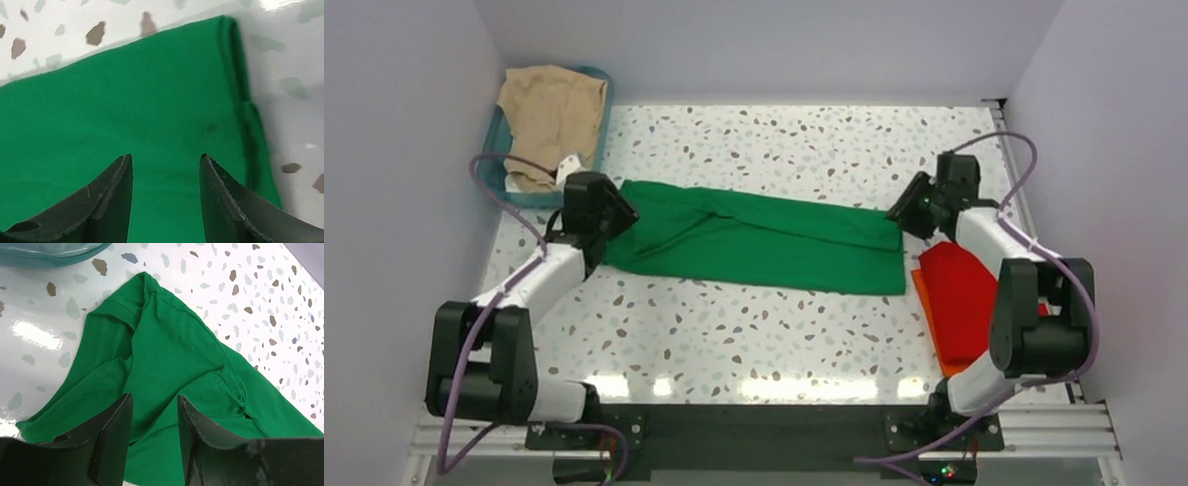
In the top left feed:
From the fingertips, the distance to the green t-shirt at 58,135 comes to 12.7 centimeters.
